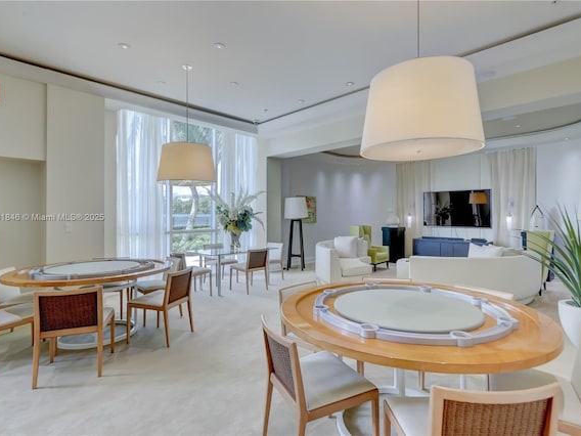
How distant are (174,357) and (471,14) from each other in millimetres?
3937

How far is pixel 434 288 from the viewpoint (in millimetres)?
2226

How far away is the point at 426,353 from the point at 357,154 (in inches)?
323

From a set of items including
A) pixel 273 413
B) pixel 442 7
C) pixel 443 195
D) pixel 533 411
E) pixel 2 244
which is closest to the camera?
pixel 533 411

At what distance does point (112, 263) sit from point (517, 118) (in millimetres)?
6406

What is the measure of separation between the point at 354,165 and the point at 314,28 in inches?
265

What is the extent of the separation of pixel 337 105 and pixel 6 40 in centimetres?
392

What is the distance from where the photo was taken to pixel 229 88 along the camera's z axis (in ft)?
14.8

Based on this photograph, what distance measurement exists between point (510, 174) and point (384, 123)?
23.6ft

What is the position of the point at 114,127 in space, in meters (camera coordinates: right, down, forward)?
(-2.80, -1.44, 5.26)

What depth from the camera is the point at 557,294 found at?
4.98m

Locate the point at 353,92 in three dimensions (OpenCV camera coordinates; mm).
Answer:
(882, -1747, 4501)

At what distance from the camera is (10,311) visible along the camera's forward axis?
9.32 ft

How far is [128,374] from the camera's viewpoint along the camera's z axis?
263 centimetres

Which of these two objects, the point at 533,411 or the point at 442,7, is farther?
the point at 442,7

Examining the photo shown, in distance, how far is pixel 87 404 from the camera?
222 centimetres

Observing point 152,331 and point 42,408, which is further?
point 152,331

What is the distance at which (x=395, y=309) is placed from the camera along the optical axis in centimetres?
169

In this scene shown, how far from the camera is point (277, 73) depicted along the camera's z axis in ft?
13.0

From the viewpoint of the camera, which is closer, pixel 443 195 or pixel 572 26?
pixel 572 26

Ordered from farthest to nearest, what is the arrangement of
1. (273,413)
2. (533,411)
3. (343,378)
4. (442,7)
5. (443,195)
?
1. (443,195)
2. (442,7)
3. (273,413)
4. (343,378)
5. (533,411)

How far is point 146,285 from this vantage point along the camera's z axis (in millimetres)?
3842

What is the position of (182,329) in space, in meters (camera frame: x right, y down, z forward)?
(-1.20, 1.24, 3.66)
